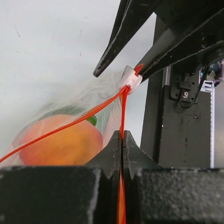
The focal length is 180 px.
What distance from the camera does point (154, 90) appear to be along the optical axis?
0.42 metres

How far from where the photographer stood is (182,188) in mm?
31

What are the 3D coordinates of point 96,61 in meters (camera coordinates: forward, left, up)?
(0.416, 0.035, 0.115)

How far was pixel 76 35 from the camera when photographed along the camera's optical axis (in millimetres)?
428

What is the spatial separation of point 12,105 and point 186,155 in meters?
0.37

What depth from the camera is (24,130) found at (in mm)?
356

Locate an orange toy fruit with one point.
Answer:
(62, 144)

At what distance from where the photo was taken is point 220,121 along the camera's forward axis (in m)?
0.41

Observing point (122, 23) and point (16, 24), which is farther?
point (16, 24)

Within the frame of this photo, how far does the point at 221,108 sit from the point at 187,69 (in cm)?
12.8

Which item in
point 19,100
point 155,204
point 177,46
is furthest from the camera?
point 19,100

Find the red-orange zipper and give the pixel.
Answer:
[67, 125]

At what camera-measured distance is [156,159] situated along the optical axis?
1.234 feet

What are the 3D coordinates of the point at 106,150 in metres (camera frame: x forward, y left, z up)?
(0.101, 0.003, -0.021)

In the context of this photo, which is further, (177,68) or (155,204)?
(177,68)

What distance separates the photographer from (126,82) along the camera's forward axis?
0.455 feet

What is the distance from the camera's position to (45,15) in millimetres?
431

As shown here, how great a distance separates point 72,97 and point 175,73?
0.24m

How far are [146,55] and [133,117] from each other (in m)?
0.27
